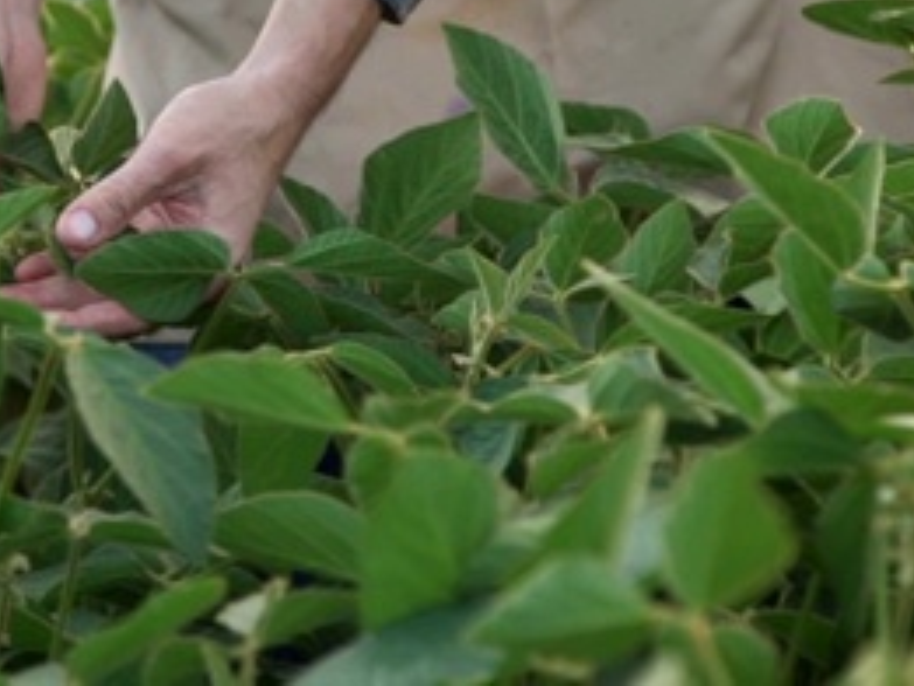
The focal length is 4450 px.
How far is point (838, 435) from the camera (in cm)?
191.7
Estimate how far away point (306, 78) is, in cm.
247.4
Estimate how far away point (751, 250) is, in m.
2.393
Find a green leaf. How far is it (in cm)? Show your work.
Location: (145, 439)
Endpoints: (82, 341), (204, 558)
Size in pixels = sqrt((204 - 82)^2 + (558 - 341)^2) = 249 px
Actual size ≈ 11.5 cm
Depth = focal length * actual size / size in pixels = 4450 * 11.5 / 249 = 205.5 cm
